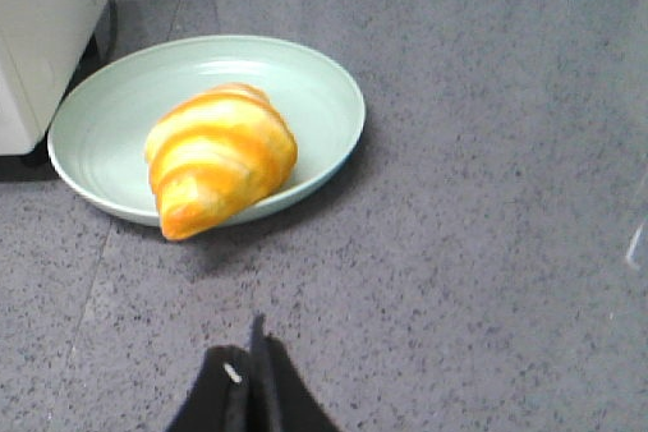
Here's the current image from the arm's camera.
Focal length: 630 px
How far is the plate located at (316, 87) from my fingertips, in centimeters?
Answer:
About 33.6 centimeters.
